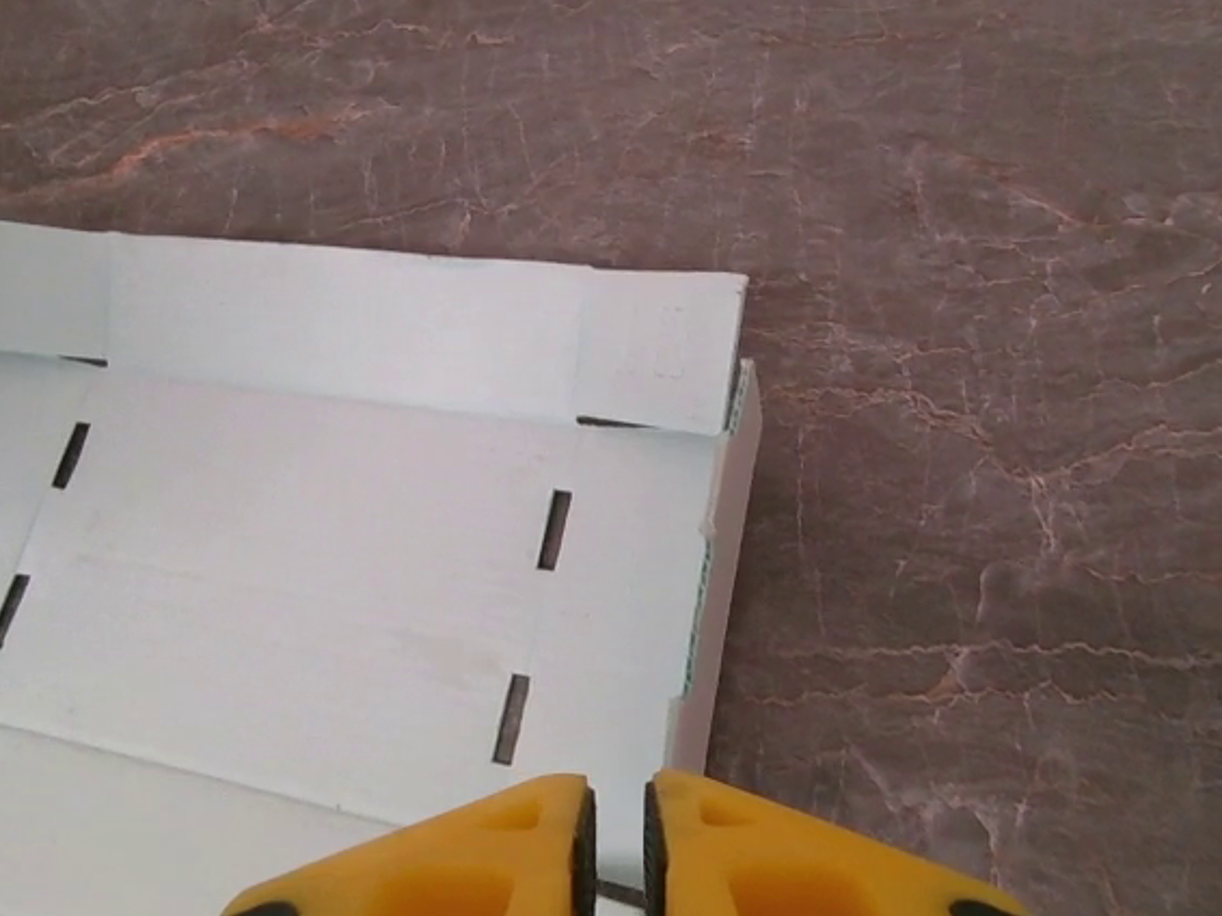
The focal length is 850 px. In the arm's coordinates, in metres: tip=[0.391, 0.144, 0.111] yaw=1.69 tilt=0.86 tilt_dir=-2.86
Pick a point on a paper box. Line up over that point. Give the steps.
Paper box: at (307, 567)
Where the gripper would land: (701, 826)
Gap right in the picture: about -0.097 m
Gap up in the picture: about 0.062 m
Picture right, in the arm's axes = (cos(yaw), sin(yaw)) = (cos(1.69), sin(1.69)) = (-0.119, 0.993)
Picture up, in the arm's axes = (-sin(yaw), cos(yaw)) = (-0.993, -0.119)
Move = gap right * picture right + gap up * picture up = -0.097 * (-0.119, 0.993) + 0.062 * (-0.993, -0.119) = (-0.050, -0.104) m
New position = tip + move = (0.391, 0.144) + (-0.050, -0.104) = (0.341, 0.040) m
Length of the move = sqrt((-0.050)^2 + (-0.104)^2) = 0.115 m
Already lined up (within 0.02 m)? 0.115 >= 0.02, so no
